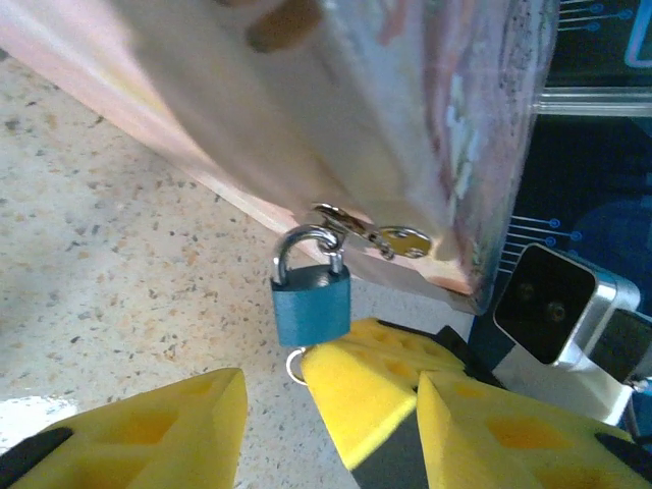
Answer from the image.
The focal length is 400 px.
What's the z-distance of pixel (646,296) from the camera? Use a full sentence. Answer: Looking through the camera, pixel (646,296) is about 653 mm away.
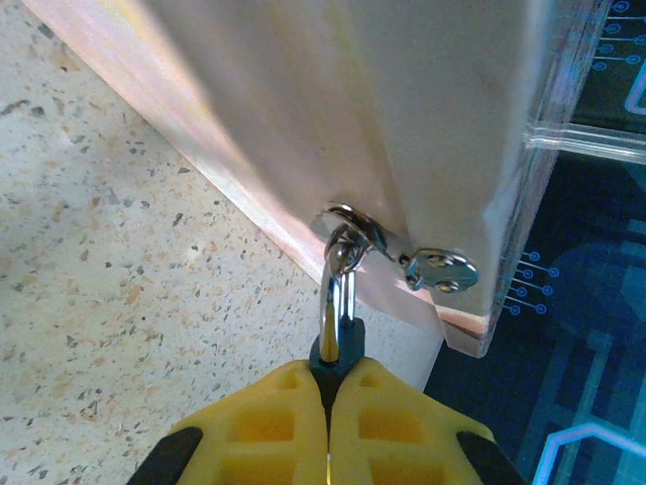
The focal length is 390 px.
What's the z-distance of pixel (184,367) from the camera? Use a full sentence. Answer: Looking through the camera, pixel (184,367) is about 137 mm away.
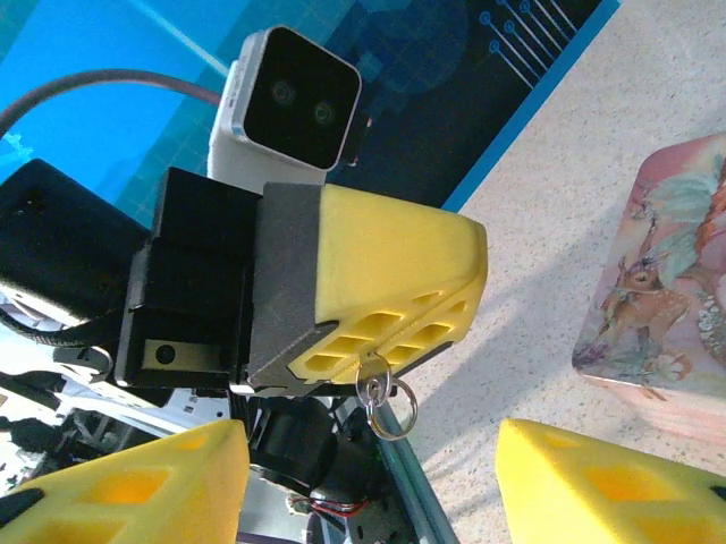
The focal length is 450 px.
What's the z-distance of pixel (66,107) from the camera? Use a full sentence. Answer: Looking through the camera, pixel (66,107) is about 563 mm away.
